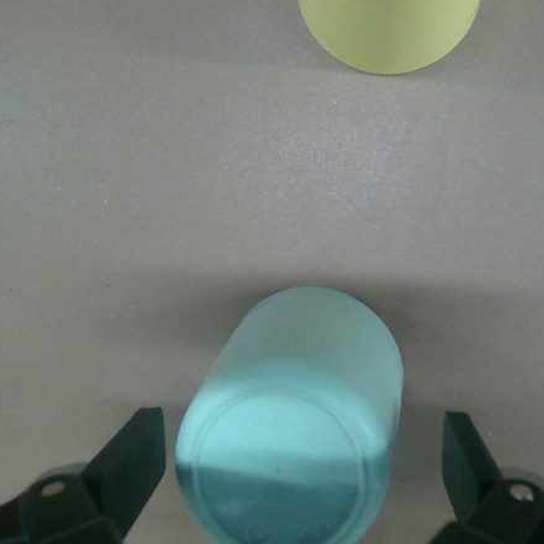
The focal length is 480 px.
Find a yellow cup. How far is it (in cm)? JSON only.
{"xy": [389, 15], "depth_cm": 15.6}
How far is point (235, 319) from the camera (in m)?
0.203
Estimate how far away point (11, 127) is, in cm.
20.6
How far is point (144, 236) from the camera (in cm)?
20.4
